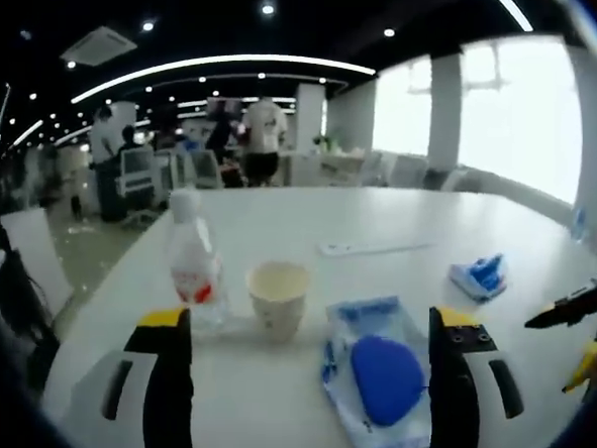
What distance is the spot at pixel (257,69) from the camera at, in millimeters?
3866mm
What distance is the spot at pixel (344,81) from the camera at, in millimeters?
4423mm
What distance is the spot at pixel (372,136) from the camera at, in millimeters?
4155mm
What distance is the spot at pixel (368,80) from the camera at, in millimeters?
3887mm
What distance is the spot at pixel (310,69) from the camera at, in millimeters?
4084mm
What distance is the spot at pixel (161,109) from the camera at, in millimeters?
2407mm
